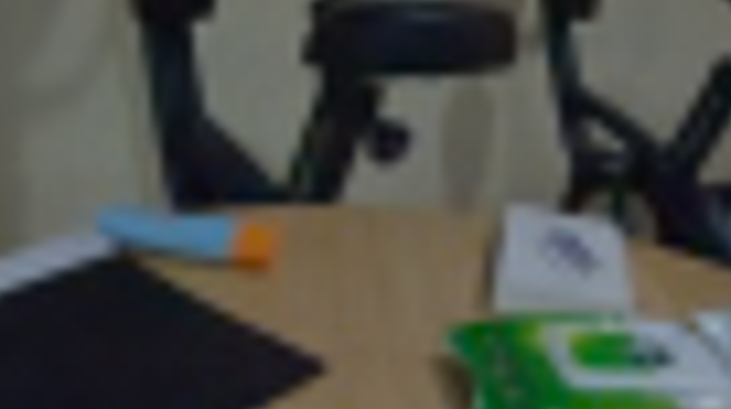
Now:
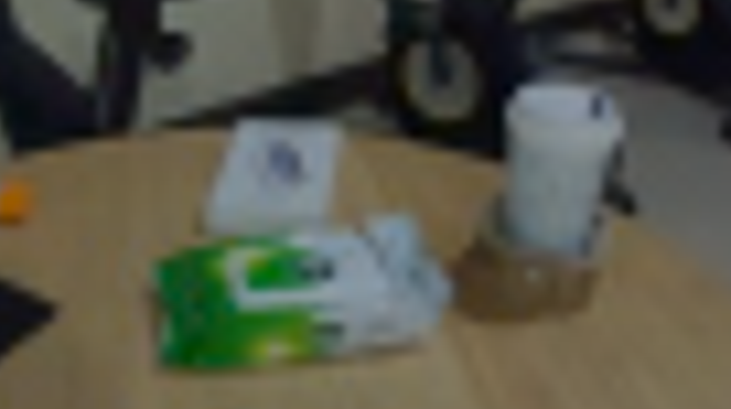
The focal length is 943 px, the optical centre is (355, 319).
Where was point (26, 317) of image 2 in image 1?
[288, 371]
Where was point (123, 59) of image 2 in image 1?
[334, 146]
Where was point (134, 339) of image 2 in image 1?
out of view
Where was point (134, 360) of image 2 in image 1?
out of view
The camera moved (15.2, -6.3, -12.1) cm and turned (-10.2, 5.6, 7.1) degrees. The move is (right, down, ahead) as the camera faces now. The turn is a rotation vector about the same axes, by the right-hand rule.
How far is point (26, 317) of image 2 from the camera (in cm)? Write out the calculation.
Same point in image 1: (288, 371)
Lens distortion: too large to triangulate
Estimated depth ≈ 70.1 cm
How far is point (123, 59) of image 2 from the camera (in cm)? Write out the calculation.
Same point in image 1: (334, 146)
Lens distortion: too large to triangulate
Estimated depth ≈ 138.0 cm
